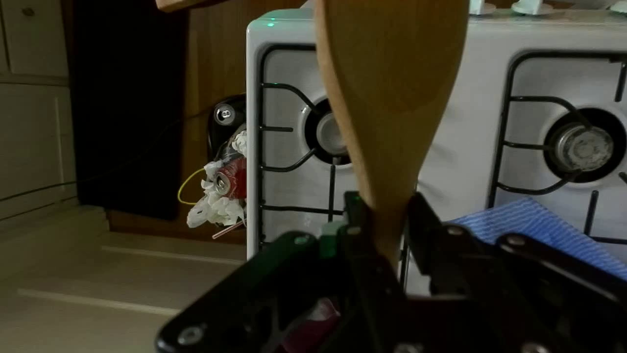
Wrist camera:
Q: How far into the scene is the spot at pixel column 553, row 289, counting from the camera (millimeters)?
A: 108 mm
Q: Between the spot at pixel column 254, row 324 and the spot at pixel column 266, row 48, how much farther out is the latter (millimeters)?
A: 418 mm
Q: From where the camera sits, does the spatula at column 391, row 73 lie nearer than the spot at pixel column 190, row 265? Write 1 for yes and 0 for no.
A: 1
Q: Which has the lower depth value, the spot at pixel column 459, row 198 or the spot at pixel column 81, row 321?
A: the spot at pixel column 459, row 198
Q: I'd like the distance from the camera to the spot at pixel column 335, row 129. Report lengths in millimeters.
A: 523 mm
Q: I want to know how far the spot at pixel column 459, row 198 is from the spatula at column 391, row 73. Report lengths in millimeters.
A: 416 mm
